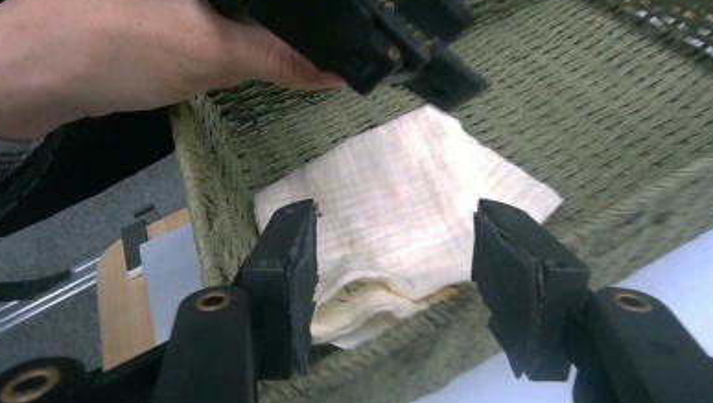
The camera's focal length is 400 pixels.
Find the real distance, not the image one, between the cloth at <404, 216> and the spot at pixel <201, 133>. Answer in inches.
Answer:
~5.3 in
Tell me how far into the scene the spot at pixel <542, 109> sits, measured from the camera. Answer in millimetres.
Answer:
Depth: 310 mm.
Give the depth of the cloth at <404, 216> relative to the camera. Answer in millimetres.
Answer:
Roughly 258 mm.
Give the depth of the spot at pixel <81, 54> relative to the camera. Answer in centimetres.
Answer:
Looks like 15.6 cm.
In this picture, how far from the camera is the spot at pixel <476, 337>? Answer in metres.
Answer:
Depth: 0.163 m.
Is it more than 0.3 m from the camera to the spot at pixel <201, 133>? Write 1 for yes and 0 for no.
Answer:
0
